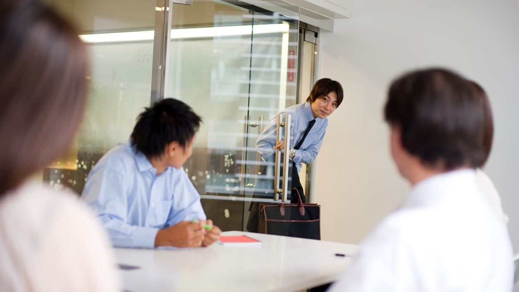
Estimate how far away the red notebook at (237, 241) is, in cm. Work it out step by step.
Edges: (218, 240), (260, 241)
Physical size ≈ 18.7 cm
Size in the image = √((260 - 218)² + (241 - 240)²) = 42 px
Focal length ≈ 520 px
Distance from the camera = focal length × physical size / size in the image = 520 × 18.7 / 42 = 231.5 cm
